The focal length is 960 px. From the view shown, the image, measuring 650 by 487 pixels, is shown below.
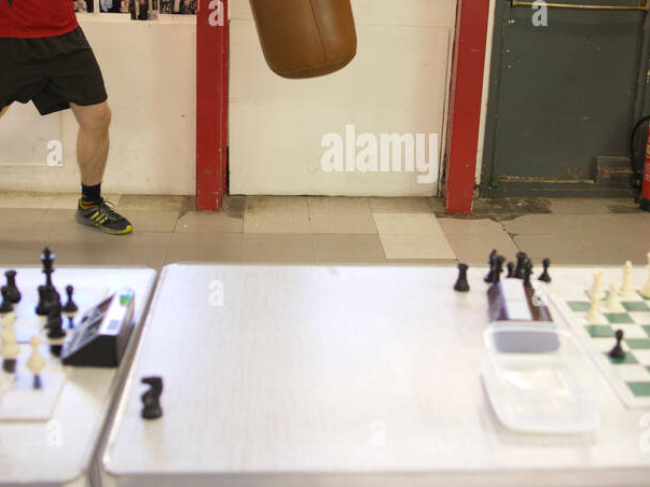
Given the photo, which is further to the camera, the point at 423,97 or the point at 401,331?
the point at 423,97

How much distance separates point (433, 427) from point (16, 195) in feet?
13.3

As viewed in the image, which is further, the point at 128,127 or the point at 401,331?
the point at 128,127

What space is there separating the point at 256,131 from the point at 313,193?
0.47m

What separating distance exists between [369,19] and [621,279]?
3.14 meters

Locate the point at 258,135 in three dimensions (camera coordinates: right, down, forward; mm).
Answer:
(-361, -592, 5267)

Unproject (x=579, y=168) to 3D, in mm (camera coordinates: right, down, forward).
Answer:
(1467, -432, 5471)

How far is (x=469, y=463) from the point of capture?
60.0 inches

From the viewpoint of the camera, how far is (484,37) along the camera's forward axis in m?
4.90

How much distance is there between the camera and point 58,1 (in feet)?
13.7

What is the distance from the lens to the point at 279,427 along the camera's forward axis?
5.35 ft

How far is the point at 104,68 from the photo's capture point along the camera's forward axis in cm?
506

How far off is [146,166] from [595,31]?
2.57 metres

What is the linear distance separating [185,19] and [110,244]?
1292 millimetres

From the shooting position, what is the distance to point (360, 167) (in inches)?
212

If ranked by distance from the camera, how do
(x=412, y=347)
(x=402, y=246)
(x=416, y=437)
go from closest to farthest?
1. (x=416, y=437)
2. (x=412, y=347)
3. (x=402, y=246)

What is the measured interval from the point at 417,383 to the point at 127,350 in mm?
588

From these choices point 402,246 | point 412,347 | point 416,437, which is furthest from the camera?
point 402,246

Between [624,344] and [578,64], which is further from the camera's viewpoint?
[578,64]

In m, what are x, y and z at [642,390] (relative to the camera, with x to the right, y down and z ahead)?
(0.59, 0.27, 1.78)

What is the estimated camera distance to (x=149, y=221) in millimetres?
4885

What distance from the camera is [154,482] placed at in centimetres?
148

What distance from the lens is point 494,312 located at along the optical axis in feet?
6.71
